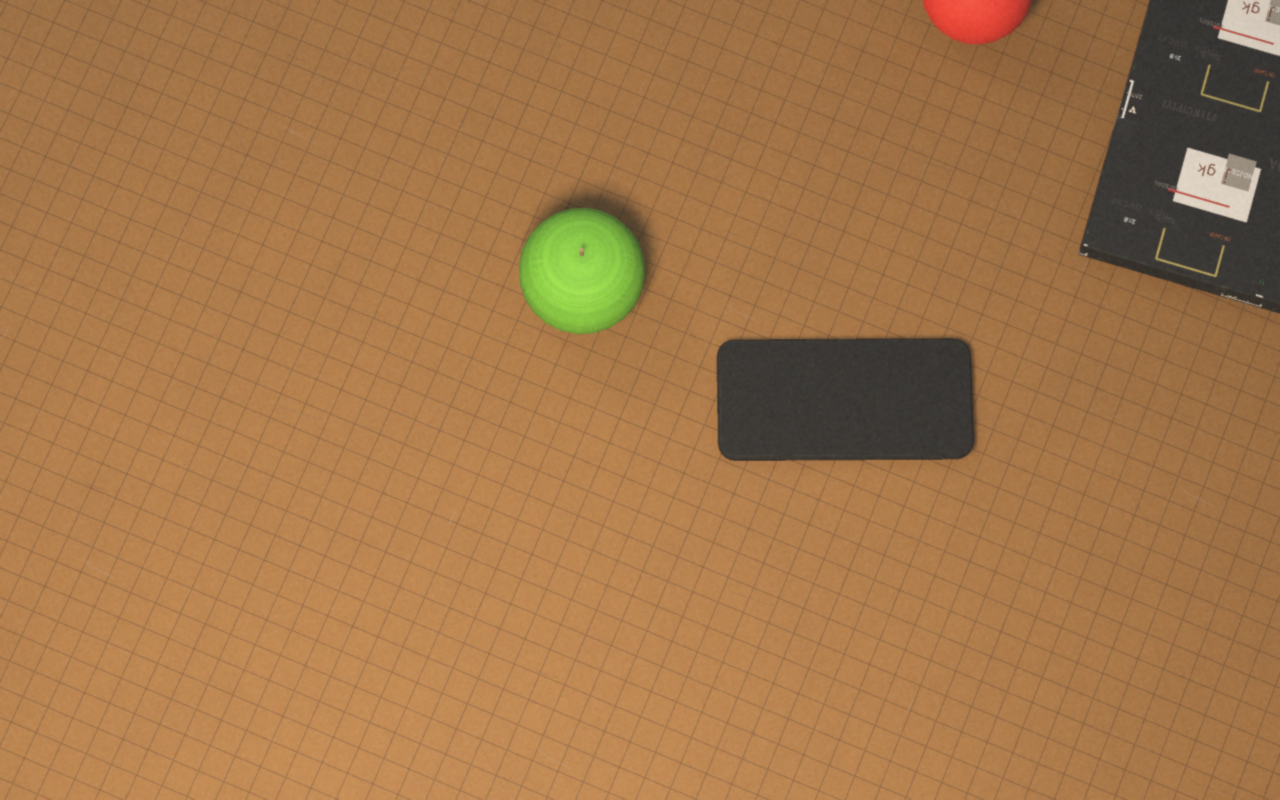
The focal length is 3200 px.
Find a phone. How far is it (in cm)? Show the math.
Position in the image: (844, 399)
Endpoints: (717, 400), (971, 398)
Size in the image = sqrt((971 - 717)^2 + (400 - 398)^2) = 254 px
Actual size ≈ 15.8 cm
Depth = focal length * actual size / size in the image = 3200 * 15.8 / 254 = 199.1 cm
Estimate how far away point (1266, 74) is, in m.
2.035
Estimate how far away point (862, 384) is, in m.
1.995
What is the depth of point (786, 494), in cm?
198.6
